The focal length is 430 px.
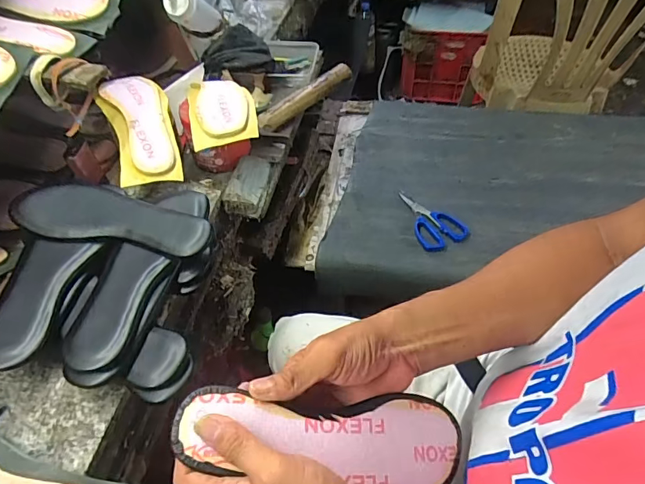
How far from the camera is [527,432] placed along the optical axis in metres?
0.318

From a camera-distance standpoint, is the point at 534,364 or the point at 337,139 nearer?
the point at 534,364

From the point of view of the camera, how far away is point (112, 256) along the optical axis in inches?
20.46

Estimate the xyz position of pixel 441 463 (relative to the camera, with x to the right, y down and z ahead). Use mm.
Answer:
(100, 187, 365)

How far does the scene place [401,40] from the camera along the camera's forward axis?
5.498 ft

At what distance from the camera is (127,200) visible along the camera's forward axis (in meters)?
0.543

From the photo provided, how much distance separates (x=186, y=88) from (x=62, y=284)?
0.408 meters

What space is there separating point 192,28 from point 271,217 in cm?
36.2

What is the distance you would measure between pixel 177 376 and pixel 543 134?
2.915 ft

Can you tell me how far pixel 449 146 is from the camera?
942 mm

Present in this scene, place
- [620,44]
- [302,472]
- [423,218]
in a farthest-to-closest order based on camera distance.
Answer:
[620,44]
[423,218]
[302,472]

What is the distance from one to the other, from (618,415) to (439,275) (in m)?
0.511

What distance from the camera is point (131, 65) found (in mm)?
1030

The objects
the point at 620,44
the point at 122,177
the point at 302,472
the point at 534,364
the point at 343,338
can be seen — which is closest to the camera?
the point at 302,472

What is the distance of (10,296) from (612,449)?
0.566 metres

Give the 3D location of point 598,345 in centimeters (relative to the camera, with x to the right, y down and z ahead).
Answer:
(19.7, 7.4, 30.8)

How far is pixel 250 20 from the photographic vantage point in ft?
2.969

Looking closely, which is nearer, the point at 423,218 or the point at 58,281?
the point at 58,281

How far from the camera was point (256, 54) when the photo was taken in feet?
2.645

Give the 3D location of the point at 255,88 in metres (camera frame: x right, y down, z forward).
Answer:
(-0.126, -0.289, 0.813)

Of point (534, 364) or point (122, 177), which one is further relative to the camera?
point (122, 177)

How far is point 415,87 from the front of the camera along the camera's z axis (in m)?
1.787

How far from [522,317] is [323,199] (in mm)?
536
